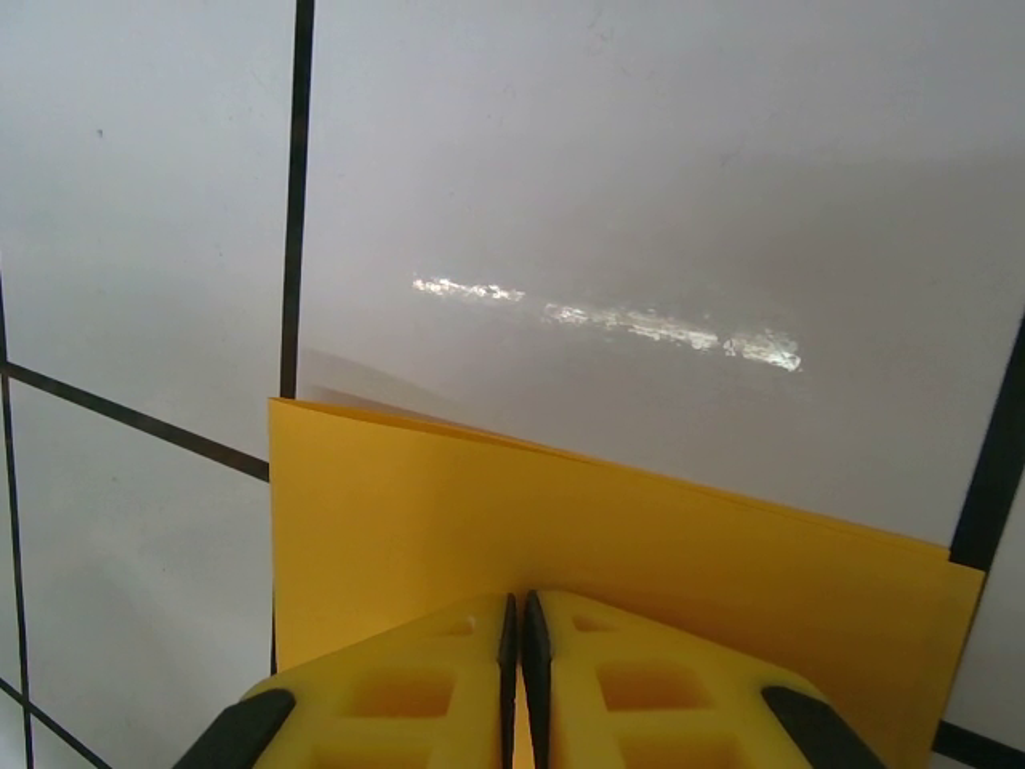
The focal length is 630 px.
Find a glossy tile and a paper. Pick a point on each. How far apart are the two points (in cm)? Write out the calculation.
Glossy tile: pixel (663, 239), depth ≈ 7.6 cm
Paper: pixel (407, 516), depth ≈ 9.8 cm
Difference across the image ≈ 5.1 cm
Depth difference = 9.8 - 7.6 = 2.2 cm
Total distance = √(difference across the image² + depth difference²) = √(5.1² + 2.2²) = 5.6 cm
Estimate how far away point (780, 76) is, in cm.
6.7
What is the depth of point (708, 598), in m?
0.079
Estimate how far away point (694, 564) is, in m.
0.079
